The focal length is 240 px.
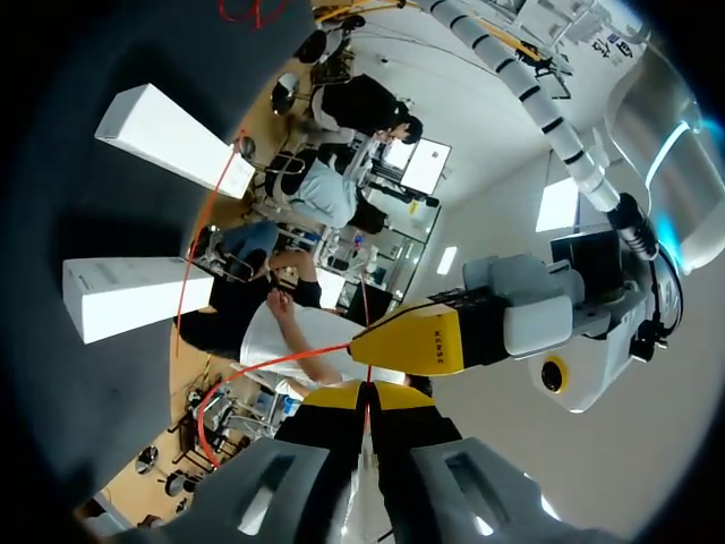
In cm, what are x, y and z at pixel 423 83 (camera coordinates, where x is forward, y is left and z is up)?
(202.3, -62.5, 222.8)

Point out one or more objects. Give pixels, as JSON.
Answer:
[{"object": "thin red tape", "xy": [295, 356]}]

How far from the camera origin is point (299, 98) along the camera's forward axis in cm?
141.9

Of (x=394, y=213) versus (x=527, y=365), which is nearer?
(x=527, y=365)

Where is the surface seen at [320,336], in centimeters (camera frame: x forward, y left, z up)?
(87.9, 18.6, -22.4)

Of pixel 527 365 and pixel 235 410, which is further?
pixel 235 410

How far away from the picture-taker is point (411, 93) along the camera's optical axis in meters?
2.278

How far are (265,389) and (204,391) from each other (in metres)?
2.767

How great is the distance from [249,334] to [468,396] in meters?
2.243

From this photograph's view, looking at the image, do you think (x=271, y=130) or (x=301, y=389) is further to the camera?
(x=271, y=130)

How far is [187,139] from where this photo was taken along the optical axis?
18.5cm

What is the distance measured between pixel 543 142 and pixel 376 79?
85.85 inches

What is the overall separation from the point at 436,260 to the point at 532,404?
13.627ft

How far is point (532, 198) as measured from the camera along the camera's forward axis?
7.557ft

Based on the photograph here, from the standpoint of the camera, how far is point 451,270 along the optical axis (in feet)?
13.907

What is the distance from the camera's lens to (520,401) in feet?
4.638

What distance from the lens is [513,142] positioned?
2.288 m

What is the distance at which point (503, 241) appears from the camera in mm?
2767
